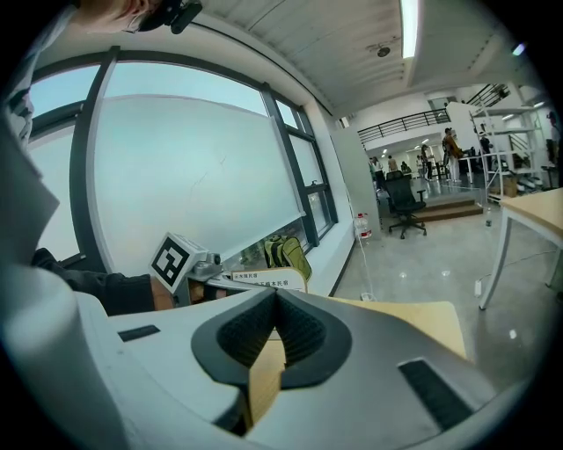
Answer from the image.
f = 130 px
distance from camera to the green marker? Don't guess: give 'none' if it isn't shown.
none
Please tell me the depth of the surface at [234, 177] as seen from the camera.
0.94 m
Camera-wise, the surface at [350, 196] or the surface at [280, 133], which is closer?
the surface at [280, 133]
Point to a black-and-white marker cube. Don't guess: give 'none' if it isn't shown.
[171, 261]
